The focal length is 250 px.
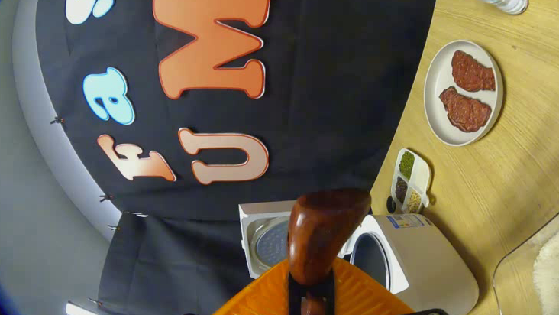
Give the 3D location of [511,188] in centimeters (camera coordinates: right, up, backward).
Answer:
(33.1, -5.8, -23.1)

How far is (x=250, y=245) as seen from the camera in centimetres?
44.9

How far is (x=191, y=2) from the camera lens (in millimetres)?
450

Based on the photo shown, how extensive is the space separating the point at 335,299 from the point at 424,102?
1.613ft

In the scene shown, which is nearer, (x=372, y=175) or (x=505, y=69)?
(x=505, y=69)

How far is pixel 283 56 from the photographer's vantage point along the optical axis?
1.852 feet

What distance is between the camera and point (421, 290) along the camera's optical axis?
242 millimetres

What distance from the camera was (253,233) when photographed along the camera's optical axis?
430 mm

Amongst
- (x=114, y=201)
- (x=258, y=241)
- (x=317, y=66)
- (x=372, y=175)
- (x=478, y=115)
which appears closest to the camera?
(x=478, y=115)

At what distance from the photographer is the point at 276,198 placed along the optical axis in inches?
38.46

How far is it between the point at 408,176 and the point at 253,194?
603 millimetres

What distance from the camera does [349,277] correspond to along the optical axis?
0.109 m

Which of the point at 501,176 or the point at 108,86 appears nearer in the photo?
the point at 501,176

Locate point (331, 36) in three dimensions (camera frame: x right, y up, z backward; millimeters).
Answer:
(120, 335, -517)

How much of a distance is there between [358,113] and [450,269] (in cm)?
54.8

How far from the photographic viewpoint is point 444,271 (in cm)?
26.4

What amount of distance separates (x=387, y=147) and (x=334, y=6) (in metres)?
0.552

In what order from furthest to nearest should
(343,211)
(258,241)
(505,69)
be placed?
(258,241)
(505,69)
(343,211)

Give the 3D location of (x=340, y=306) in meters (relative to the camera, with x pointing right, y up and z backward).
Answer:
(0.024, -0.074, -0.085)

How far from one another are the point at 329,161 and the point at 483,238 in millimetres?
598

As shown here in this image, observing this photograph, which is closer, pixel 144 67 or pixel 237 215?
pixel 144 67

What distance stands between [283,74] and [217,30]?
220 millimetres

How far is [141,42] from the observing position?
0.524 m
